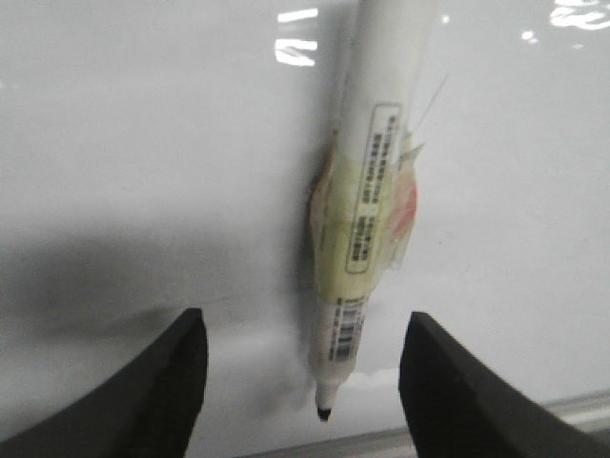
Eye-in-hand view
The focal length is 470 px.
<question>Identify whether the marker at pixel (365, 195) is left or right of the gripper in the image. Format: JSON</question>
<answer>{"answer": "right"}</answer>
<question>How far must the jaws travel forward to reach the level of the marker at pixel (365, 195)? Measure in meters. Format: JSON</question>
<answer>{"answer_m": 0.006}</answer>
